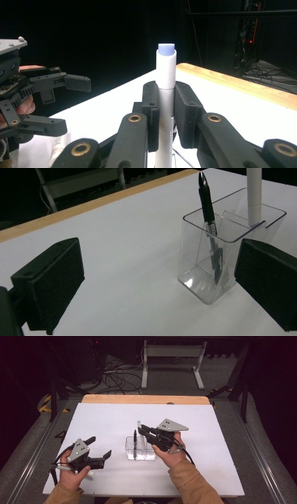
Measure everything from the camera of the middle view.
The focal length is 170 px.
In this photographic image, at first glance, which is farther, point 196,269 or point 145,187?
point 145,187

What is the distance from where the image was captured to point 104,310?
0.727 feet

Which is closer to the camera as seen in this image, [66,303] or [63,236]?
[66,303]

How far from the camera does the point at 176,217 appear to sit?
0.387 metres

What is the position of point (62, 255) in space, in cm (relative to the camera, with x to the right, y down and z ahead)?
(-3.6, 0.1, 7.0)

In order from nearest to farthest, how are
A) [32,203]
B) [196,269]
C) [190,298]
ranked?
[196,269] < [190,298] < [32,203]

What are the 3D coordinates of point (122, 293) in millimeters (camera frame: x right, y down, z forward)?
(-37, 57, 241)

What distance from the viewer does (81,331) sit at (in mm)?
201

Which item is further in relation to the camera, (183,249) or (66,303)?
(183,249)

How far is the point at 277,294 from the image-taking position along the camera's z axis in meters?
0.067

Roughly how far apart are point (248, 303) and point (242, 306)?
1.1 centimetres

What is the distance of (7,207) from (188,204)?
5.863ft

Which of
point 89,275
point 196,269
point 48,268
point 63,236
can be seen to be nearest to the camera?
point 48,268

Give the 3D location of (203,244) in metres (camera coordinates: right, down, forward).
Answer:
(0.056, -0.008, 0.175)

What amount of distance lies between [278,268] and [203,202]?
0.321 ft

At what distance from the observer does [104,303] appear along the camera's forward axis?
9.04 inches

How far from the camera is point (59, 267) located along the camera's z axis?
0.222 ft

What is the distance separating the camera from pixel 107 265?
282mm

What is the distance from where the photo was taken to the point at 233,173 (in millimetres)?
574

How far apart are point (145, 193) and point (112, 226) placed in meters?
0.184

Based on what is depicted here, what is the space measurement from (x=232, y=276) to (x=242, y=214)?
0.103 m

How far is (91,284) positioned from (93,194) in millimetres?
2165

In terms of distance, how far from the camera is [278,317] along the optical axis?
67 millimetres
